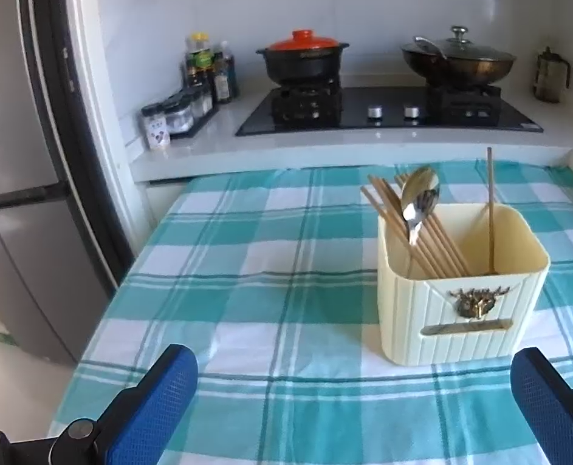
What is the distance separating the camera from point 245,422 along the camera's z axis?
339mm

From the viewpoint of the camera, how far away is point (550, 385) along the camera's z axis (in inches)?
2.87

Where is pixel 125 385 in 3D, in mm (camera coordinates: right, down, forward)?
(-198, 176, 392)

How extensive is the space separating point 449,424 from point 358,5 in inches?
47.23

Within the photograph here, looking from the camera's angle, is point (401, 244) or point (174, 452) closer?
point (174, 452)

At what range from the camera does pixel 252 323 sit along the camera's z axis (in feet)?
1.473

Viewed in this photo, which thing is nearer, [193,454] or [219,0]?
[193,454]

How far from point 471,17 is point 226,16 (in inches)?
32.50

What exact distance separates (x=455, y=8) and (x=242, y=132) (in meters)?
0.828

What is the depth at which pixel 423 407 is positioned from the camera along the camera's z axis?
1.047 ft

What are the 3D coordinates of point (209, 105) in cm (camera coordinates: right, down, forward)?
(-23.9, -37.6, 107.0)

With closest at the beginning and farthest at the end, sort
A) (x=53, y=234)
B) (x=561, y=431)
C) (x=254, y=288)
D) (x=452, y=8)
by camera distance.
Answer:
1. (x=561, y=431)
2. (x=254, y=288)
3. (x=53, y=234)
4. (x=452, y=8)

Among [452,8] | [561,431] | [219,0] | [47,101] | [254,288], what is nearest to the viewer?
[561,431]

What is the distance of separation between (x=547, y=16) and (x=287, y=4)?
2.983 feet

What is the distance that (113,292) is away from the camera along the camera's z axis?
99.9 cm

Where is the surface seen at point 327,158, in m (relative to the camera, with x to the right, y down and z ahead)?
(0.083, -0.154, 0.765)

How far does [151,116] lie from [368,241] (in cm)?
59.8

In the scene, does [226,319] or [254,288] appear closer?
[226,319]

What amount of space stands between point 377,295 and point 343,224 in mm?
172

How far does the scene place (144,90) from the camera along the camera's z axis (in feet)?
2.901

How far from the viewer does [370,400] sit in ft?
1.110

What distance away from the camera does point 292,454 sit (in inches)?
11.92

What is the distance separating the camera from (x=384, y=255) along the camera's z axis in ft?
1.092
